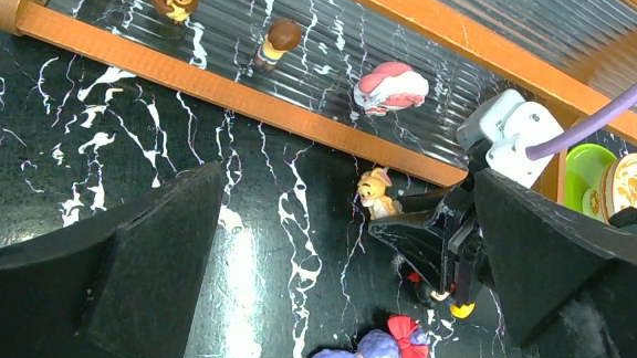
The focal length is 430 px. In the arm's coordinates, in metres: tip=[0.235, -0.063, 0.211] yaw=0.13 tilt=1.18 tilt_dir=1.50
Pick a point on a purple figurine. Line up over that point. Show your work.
Purple figurine: pixel (384, 354)
Where the gripper would land: (229, 206)
Gap right in the image ≈ 0.119 m
Gap up in the image ≈ -0.106 m
Image right, in the arm's axes = (cos(yaw), sin(yaw)) = (cos(0.13), sin(0.13)) = (0.992, 0.130)
Image up, in the arm's axes = (-sin(yaw), cos(yaw)) = (-0.130, 0.992)
Move = gap right × image right + gap up × image up = 0.119 × (0.992, 0.130) + (-0.106) × (-0.130, 0.992) = (0.132, -0.090) m
Goal = tip + move = (0.235, -0.063) + (0.132, -0.090) = (0.367, -0.153) m
Length of the move = √(0.132² + (-0.090)²) = 0.160 m
Already lined up (within 0.02 m)? 0.160 ≥ 0.02, so no
